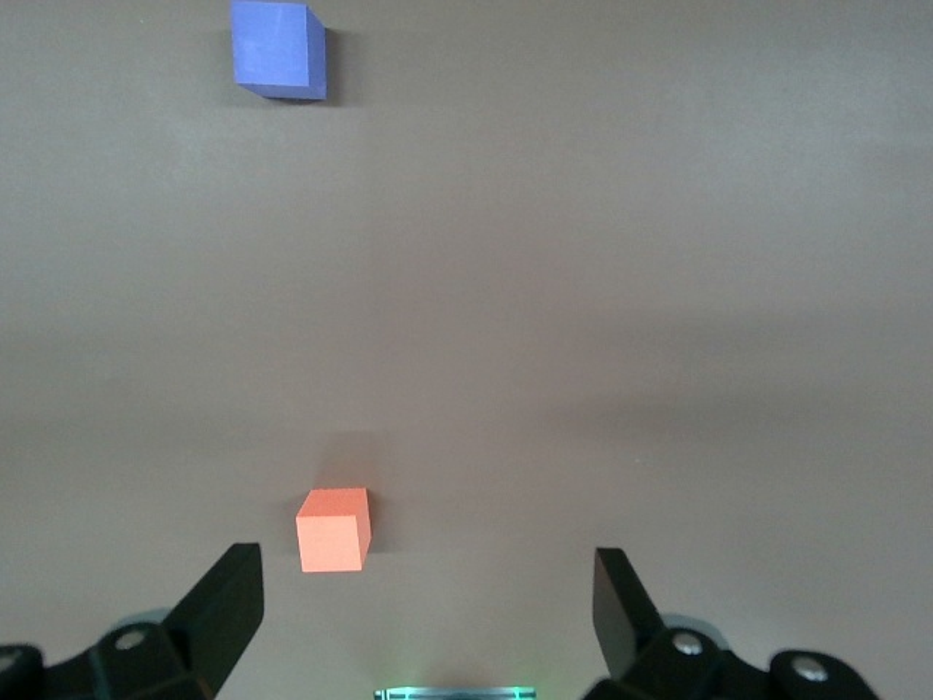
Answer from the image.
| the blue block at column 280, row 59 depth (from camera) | 44.6 cm |
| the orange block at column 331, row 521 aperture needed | 7.2 cm |
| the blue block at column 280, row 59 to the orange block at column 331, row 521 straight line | 41.6 cm |
